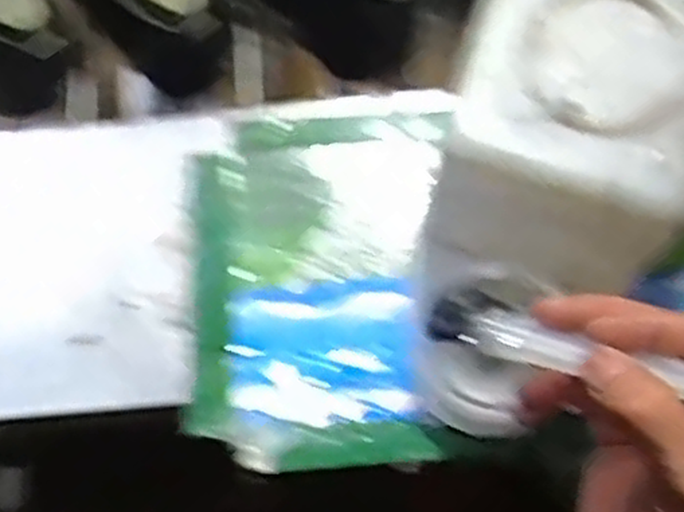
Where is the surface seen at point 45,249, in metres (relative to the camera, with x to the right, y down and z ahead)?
(-0.211, -0.005, 0.623)

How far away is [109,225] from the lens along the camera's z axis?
24.32 inches

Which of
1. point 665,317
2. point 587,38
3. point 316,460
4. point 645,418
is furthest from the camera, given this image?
point 316,460

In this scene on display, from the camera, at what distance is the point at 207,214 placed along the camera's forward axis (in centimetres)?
60.3

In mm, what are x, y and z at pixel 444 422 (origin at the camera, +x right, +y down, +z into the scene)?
(63, 104, 550)

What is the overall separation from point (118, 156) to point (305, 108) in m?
0.139

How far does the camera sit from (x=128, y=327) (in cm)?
58.6

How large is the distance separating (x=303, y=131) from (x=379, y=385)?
18.3 centimetres

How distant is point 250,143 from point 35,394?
0.728 feet

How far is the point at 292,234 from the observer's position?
0.600 m

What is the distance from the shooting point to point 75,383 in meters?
0.574

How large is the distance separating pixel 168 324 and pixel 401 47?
277 mm

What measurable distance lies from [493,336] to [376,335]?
21.3 centimetres

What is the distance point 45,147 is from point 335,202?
0.225m

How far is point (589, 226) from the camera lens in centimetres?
46.1

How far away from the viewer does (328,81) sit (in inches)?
27.01

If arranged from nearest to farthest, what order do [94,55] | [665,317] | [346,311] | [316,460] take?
[665,317] → [316,460] → [346,311] → [94,55]

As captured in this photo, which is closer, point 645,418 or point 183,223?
point 645,418

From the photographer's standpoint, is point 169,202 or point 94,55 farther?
point 94,55

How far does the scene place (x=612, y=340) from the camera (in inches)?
14.74

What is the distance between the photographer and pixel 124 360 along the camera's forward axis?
0.577 m

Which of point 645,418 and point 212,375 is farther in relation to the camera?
point 212,375

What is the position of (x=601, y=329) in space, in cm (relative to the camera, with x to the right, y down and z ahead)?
(10.9, 3.1, 37.4)
